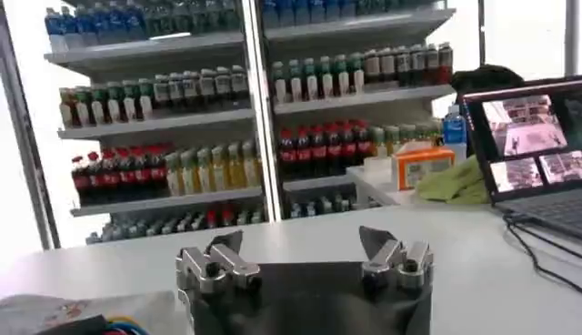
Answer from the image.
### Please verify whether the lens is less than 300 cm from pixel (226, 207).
Yes

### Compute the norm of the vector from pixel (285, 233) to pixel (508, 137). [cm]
48.8 cm

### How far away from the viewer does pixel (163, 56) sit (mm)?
1429 mm

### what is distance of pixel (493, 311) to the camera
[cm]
30.4 cm

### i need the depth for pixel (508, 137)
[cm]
60.4 cm

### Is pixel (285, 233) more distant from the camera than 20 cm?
Yes

